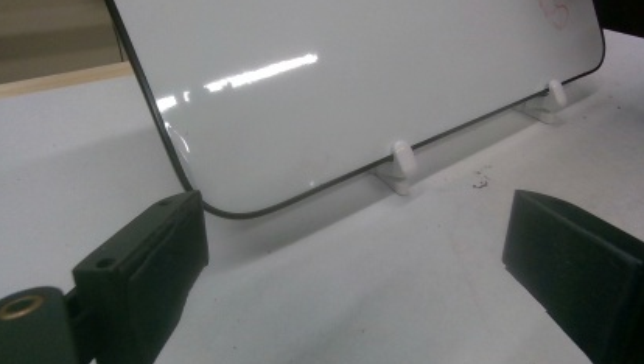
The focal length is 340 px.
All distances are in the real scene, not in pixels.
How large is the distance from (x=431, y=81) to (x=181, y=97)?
15.5cm

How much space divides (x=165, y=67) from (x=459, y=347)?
18.7 centimetres

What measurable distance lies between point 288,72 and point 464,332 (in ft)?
0.512

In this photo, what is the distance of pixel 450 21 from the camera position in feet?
0.765

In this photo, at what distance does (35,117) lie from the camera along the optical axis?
280mm

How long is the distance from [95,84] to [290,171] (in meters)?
0.262

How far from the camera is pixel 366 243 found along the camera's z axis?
193 millimetres

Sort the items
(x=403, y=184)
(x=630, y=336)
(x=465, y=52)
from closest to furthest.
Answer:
(x=630, y=336) < (x=403, y=184) < (x=465, y=52)

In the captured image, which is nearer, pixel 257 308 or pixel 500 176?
pixel 257 308

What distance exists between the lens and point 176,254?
7.8 centimetres

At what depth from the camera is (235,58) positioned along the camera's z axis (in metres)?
0.170

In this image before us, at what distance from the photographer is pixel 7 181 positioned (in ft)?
0.737

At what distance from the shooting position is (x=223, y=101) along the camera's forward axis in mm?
167

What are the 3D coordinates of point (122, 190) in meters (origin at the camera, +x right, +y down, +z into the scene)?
(-0.132, 0.006, 0.221)

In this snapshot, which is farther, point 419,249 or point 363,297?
point 419,249

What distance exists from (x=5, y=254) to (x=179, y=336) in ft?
0.384

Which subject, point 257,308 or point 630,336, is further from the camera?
point 257,308

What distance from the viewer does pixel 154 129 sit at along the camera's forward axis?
0.889 feet

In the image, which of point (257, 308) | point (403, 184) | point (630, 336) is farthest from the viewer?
point (403, 184)

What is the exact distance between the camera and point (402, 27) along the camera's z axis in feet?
0.705

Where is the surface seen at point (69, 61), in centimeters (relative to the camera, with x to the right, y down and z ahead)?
(-85.2, -40.6, 112.7)

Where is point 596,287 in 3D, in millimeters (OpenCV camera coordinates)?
(54, 21, 67)

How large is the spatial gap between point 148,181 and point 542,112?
31.7 cm
